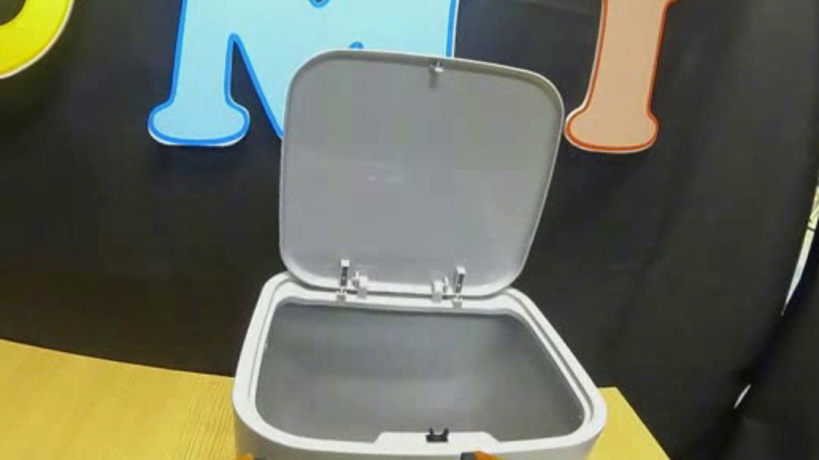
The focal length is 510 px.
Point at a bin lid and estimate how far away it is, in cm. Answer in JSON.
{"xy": [419, 132], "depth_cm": 32.5}
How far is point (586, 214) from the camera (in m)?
0.592
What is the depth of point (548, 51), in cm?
50.7
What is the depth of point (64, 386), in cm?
57.8
